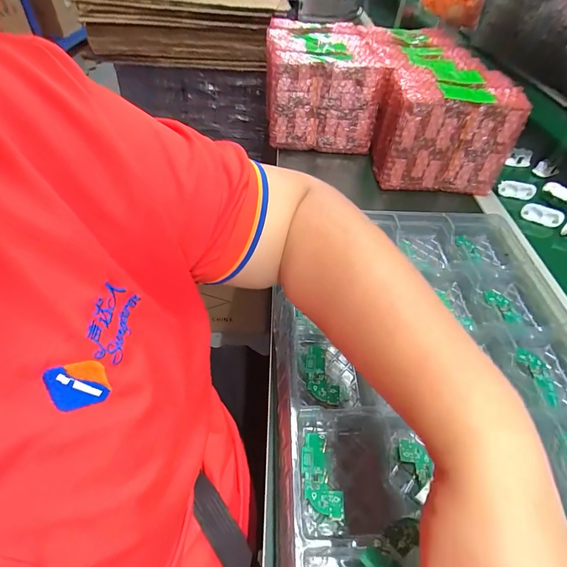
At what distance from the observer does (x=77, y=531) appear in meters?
0.155

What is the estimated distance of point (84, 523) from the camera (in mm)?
157

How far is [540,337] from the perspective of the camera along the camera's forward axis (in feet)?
1.177

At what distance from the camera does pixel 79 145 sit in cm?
16.4

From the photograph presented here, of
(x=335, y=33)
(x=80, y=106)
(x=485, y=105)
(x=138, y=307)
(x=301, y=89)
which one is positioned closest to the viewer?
(x=80, y=106)

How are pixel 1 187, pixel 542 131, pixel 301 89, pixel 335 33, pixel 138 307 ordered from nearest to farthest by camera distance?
pixel 1 187
pixel 138 307
pixel 301 89
pixel 335 33
pixel 542 131

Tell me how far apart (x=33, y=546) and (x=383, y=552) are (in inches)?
7.65

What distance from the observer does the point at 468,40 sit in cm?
104.4

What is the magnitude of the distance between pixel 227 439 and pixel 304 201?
0.246 meters

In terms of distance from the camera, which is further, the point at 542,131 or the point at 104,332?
the point at 542,131

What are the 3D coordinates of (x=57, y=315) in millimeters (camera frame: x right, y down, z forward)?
(-106, 15, 156)

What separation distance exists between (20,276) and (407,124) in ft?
1.770

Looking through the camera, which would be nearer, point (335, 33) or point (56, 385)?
point (56, 385)

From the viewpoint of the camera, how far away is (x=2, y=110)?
0.143 m

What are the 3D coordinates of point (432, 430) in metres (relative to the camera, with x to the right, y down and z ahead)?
(0.076, 0.075, 0.170)

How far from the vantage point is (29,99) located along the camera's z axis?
15.0cm

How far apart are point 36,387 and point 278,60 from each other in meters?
0.610

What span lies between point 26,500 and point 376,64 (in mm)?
700

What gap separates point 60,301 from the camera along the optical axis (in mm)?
157

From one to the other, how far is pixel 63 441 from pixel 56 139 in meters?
0.143

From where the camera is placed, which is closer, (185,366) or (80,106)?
(80,106)

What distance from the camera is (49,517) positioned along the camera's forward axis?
15.0 cm

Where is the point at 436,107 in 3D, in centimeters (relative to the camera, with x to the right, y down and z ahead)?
(23.2, -26.6, 50.3)
